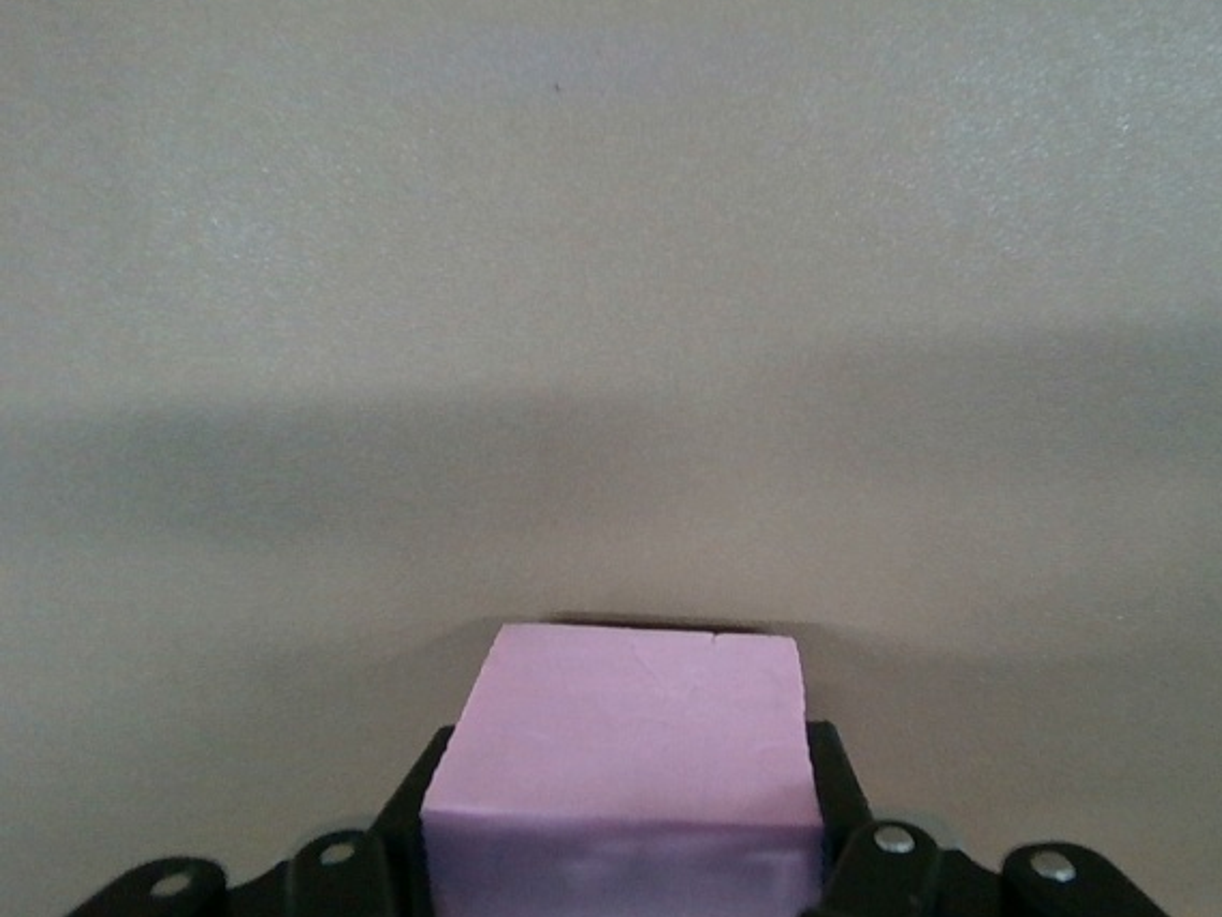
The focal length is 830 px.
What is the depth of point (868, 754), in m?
0.188
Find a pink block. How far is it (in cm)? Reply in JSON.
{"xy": [623, 814], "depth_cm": 12.0}
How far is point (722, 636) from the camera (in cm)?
17.3
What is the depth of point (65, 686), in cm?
19.0
